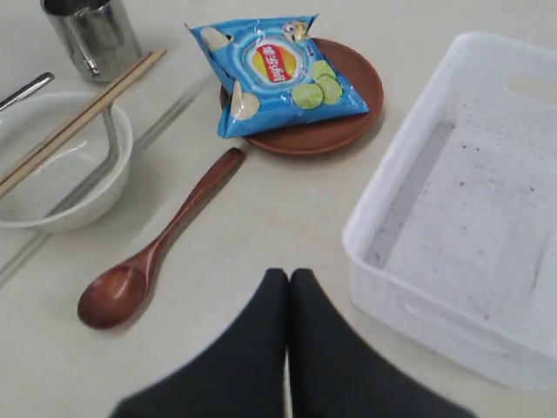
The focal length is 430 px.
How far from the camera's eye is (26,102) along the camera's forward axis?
1.203 ft

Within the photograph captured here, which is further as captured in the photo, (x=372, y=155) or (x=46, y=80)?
(x=46, y=80)

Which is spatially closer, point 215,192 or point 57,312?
point 57,312

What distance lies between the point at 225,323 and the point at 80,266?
12.1 cm

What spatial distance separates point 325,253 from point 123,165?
16.2 centimetres

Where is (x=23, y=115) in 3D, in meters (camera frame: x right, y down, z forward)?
(-0.217, -0.065, 0.369)

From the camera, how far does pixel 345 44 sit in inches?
17.98

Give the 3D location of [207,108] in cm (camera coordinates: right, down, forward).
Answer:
(-6.8, -8.0, 41.4)

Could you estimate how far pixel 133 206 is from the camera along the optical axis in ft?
1.162

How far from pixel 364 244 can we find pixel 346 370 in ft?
0.741

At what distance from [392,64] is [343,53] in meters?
0.050

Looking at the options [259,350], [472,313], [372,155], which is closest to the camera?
[259,350]

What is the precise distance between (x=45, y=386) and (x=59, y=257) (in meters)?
0.092

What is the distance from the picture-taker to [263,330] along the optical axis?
8.4cm

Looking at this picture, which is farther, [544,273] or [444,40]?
[444,40]

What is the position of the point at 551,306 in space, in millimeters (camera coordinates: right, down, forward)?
(186, 78, 294)

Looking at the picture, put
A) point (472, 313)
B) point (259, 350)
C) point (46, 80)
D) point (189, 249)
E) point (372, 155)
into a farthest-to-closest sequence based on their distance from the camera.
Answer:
point (46, 80) → point (372, 155) → point (189, 249) → point (472, 313) → point (259, 350)

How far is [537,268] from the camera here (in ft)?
1.013

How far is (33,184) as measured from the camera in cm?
35.9

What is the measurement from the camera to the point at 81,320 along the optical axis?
0.301m

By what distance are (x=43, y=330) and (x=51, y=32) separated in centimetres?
34.5

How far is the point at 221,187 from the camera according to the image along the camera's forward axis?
1.186 feet

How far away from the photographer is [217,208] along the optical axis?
1.148 feet
